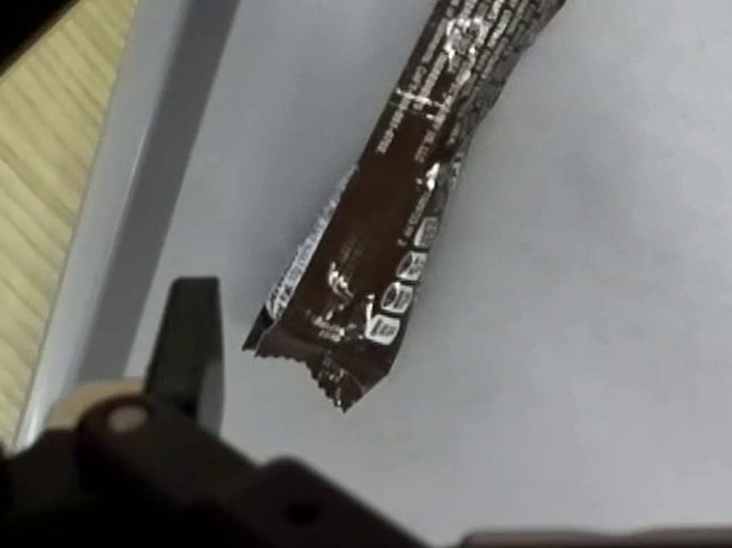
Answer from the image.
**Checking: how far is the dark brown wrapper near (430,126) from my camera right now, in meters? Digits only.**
0.221

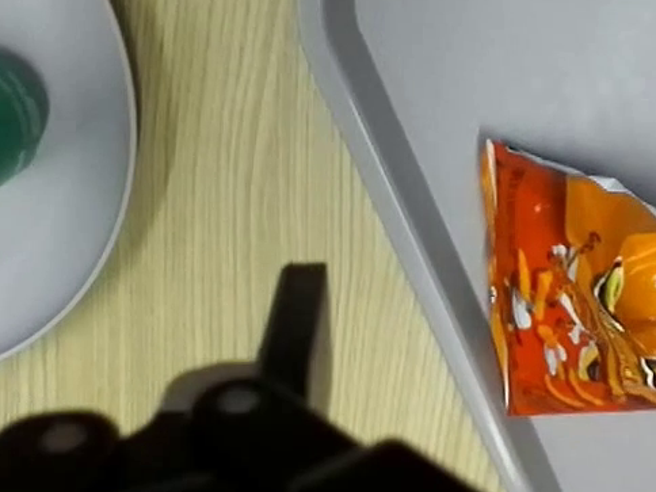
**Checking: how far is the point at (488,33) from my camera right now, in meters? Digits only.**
0.376

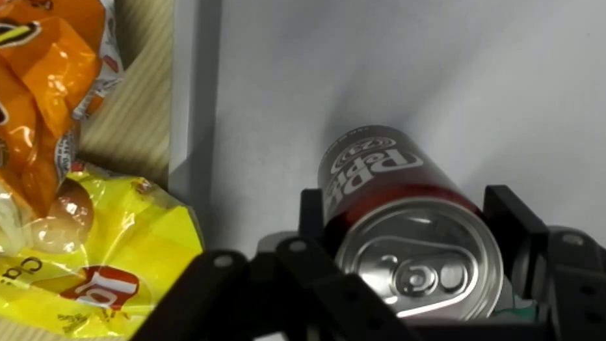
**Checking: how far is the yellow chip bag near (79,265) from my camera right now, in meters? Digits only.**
0.247

